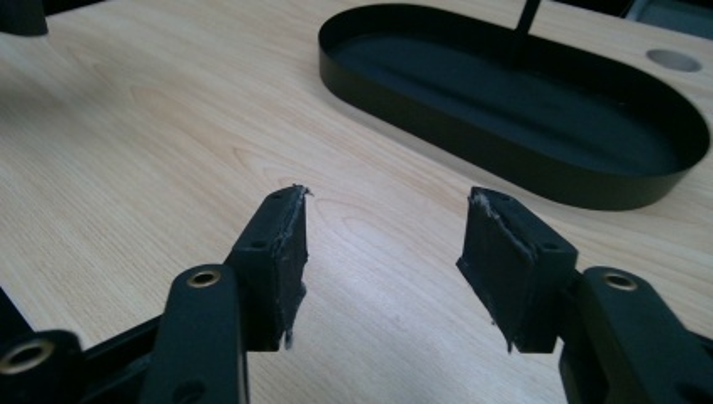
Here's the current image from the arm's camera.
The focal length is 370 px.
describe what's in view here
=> A black two-jaw gripper is open over a light wood-grain tabletop, with nothing between the jaws. Behind it is a dark, empty-looking tray with a raised rim and an upright post. A round grey disc-like spot is on the table at the upper right.
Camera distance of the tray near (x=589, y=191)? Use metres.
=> Approximately 0.213 metres.
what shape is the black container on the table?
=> It's an elongated oval with rounded ends.
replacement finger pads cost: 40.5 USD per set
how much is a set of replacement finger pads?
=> A set costs 40.5 USD.
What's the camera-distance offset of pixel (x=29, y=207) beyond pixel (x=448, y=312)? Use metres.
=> Estimated 0.035 metres.
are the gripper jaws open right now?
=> Yes, there's a clear gap between the two jaws.
